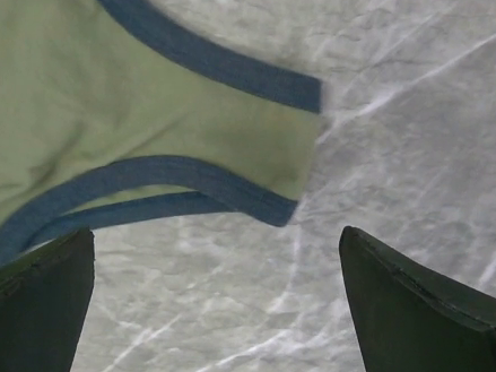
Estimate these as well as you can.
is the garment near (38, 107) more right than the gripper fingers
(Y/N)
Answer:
N.
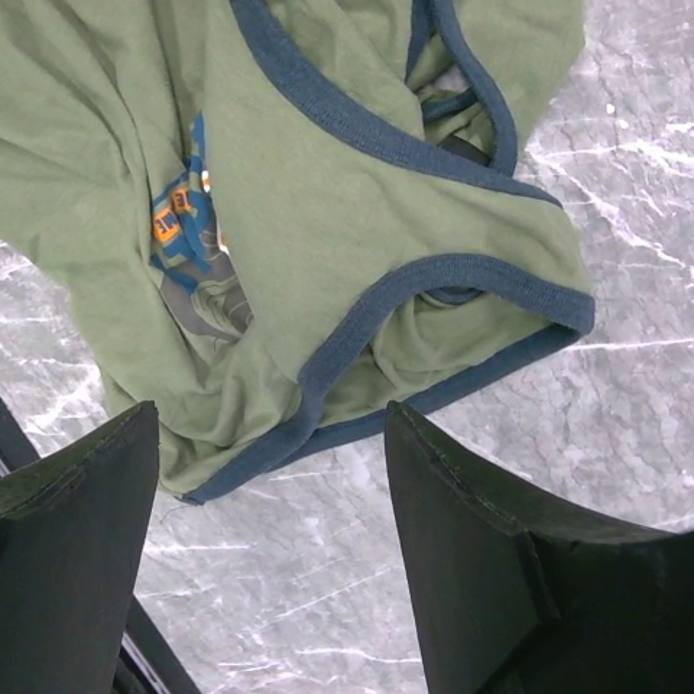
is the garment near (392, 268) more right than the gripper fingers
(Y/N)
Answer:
Y.
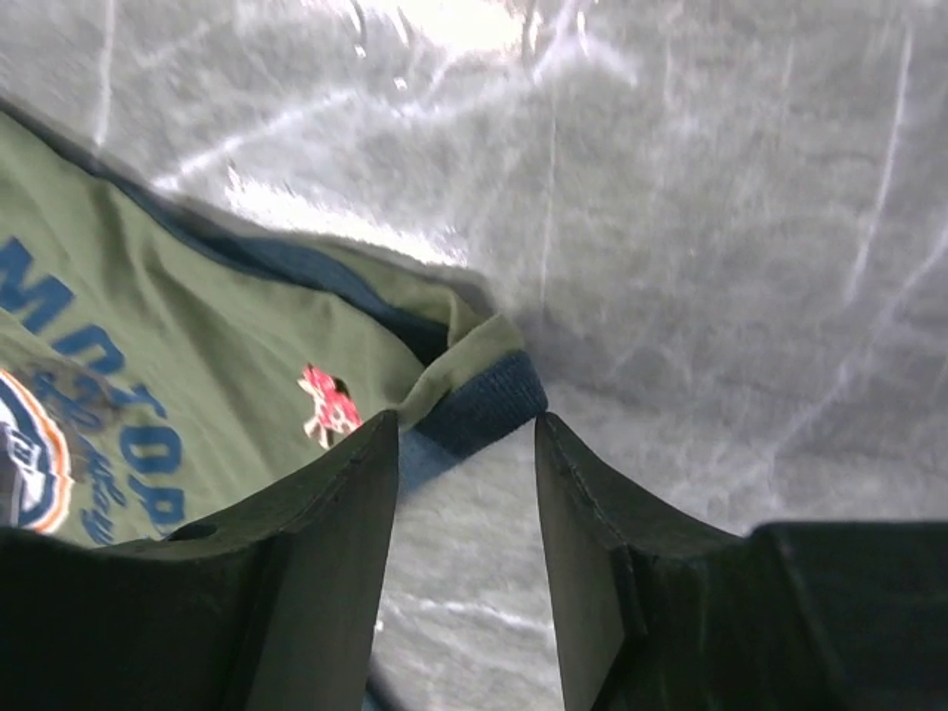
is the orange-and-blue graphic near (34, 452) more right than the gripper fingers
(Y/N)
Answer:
N.
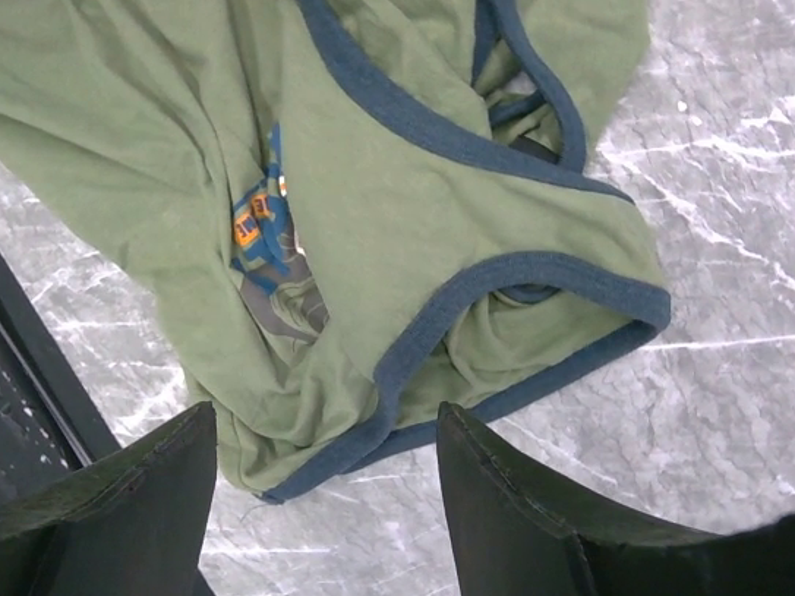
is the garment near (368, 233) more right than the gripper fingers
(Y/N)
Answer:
Y.
